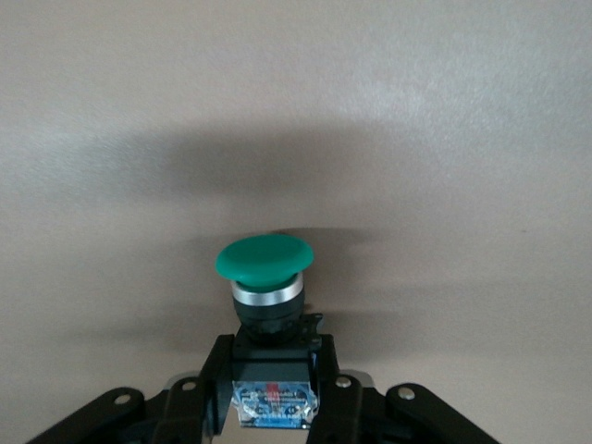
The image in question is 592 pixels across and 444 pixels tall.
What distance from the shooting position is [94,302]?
18.5 centimetres

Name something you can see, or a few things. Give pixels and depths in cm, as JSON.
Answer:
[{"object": "green cap", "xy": [265, 257], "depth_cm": 14.0}]

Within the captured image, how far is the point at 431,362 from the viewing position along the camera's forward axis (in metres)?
0.172

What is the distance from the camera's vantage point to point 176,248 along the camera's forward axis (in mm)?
172

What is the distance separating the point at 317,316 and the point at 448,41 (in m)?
0.125

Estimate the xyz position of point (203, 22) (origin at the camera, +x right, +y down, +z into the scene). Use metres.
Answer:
(-0.039, -0.082, 0.146)

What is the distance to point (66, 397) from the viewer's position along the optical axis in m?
0.203

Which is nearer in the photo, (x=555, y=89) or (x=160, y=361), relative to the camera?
(x=555, y=89)

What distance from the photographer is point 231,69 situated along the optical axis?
0.489 feet

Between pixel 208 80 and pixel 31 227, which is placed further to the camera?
pixel 31 227

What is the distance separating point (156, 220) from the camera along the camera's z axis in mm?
170

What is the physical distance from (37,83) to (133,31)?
0.052m

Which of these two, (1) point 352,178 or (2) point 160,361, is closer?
(1) point 352,178

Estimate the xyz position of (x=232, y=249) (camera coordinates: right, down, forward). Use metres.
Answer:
(-0.027, 0.011, 0.147)

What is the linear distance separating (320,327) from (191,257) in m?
0.069

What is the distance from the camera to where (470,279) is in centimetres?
15.9

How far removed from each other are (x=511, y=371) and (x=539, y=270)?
0.169 ft

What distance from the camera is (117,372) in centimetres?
19.4
